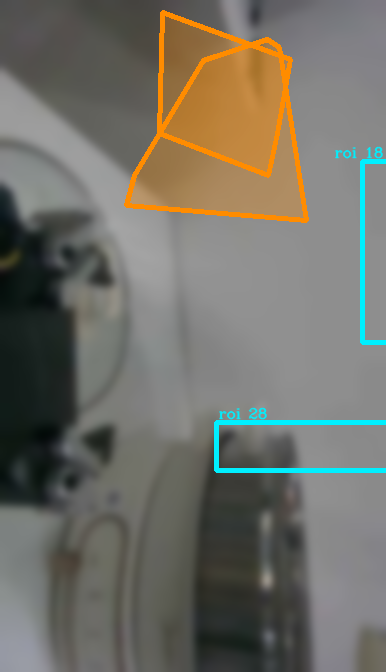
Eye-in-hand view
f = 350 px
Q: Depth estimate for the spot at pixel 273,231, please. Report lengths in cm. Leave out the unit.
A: 66.3
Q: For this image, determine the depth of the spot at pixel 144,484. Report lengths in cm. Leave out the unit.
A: 35.3
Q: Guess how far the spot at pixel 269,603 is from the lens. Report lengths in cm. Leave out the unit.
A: 25.6
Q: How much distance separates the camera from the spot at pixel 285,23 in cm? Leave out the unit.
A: 64.2
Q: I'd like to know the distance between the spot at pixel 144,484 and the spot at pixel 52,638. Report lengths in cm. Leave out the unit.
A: 16.1
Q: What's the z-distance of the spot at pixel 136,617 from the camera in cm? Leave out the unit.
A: 29.2
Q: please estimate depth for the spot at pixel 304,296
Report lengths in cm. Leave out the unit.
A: 64.8
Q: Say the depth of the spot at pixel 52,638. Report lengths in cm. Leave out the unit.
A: 32.4
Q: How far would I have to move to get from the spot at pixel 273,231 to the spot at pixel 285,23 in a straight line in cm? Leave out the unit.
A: 38.6
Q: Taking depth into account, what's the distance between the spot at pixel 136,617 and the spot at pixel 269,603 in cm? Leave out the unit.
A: 11.8
